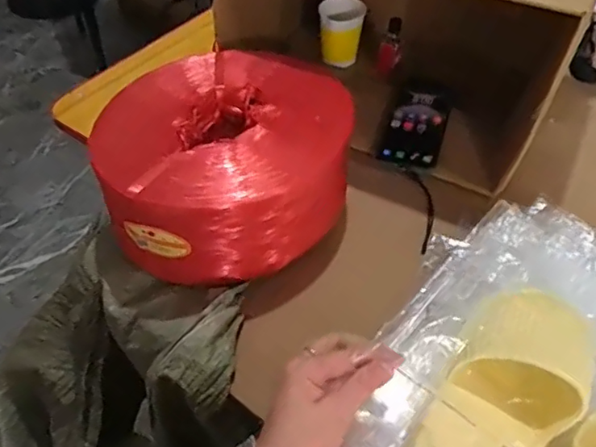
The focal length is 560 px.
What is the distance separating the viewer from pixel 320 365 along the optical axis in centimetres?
42.7

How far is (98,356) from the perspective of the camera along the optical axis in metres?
0.782

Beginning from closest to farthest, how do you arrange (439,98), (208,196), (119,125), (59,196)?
(208,196), (119,125), (439,98), (59,196)

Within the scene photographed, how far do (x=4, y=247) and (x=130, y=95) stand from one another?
1.094 meters

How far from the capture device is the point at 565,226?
1.989 feet

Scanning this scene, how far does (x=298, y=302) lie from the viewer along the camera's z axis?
74.7cm

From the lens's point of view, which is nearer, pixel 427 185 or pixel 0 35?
pixel 427 185

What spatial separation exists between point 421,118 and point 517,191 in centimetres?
15.3

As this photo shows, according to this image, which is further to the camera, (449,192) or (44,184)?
(44,184)

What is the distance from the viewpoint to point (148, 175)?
0.530 m

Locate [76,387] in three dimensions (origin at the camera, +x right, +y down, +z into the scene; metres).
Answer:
(-0.334, 0.248, 0.822)

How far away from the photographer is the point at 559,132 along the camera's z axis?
30.89 inches

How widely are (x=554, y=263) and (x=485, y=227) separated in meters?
0.075

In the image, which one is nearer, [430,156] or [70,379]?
[430,156]

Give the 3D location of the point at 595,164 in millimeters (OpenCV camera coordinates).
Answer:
(384, -77, 750)

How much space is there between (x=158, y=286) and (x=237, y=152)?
16.9cm

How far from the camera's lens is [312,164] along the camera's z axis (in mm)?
550

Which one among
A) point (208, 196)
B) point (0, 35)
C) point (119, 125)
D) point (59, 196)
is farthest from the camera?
point (0, 35)

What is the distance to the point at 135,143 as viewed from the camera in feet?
1.872

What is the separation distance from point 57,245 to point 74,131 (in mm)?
826

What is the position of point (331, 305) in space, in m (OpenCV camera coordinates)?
(0.044, 0.111, 0.763)

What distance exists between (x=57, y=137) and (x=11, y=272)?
1.664ft

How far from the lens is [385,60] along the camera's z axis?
0.838 meters
